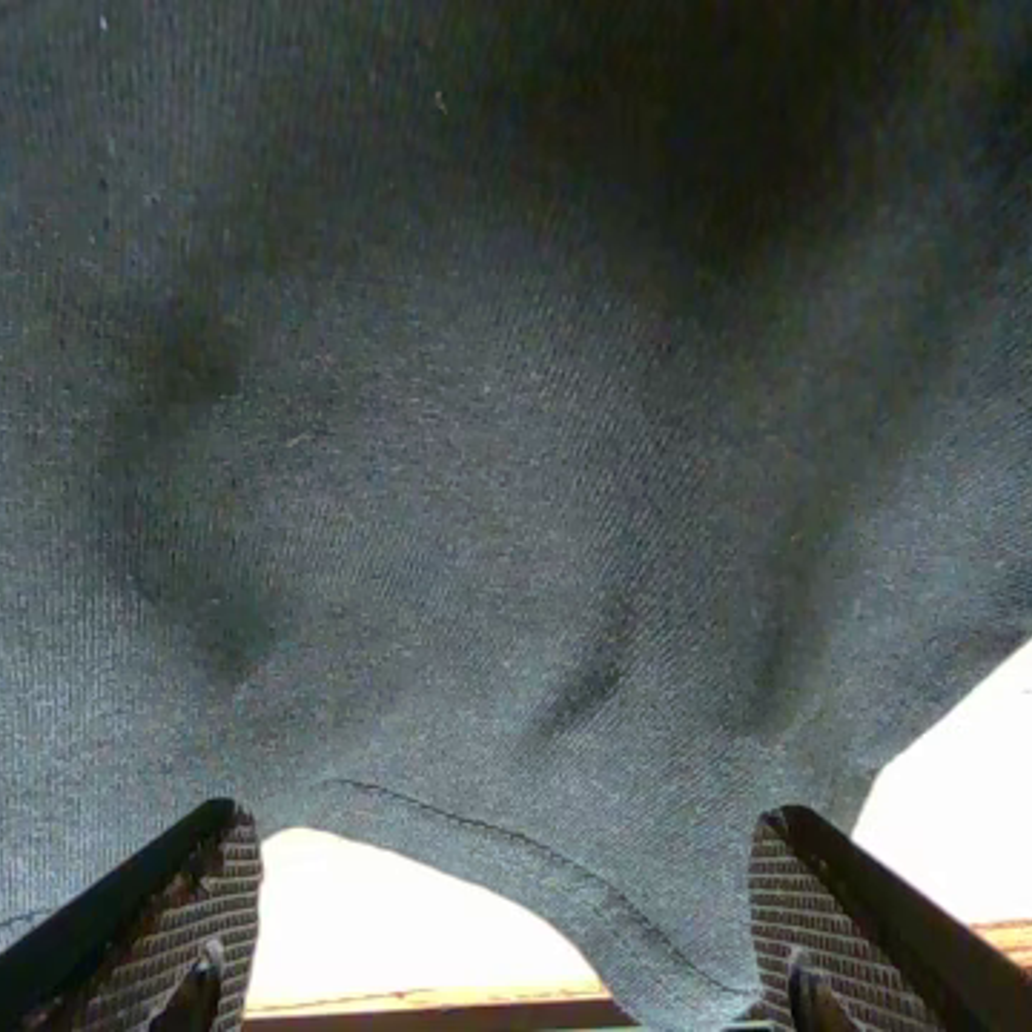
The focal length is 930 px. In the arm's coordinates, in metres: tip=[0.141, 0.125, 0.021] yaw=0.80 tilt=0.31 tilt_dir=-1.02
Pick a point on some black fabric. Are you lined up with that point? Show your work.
Black fabric: pixel (411, 419)
Going straight down, the gripper lands at: (521, 638)
Gap right in the picture ≈ -0.012 m
Gap up in the picture ≈ 0.033 m
Picture right, in the arm's axes = (cos(yaw), sin(yaw)) = (cos(0.80), sin(0.80)) = (0.697, 0.717)
Picture up, in the arm's axes = (-sin(yaw), cos(yaw)) = (-0.717, 0.697)
Move = gap right × picture right + gap up × picture up = -0.012 × (0.697, 0.717) + 0.033 × (-0.717, 0.697) = (-0.032, 0.014) m
Goal = tip + move = (0.141, 0.125) + (-0.032, 0.014) = (0.109, 0.139) m
Length of the move = √((-0.032)² + 0.014²) = 0.035 m
Lined up (within 0.02 m)? 0.035 ≥ 0.02, so no
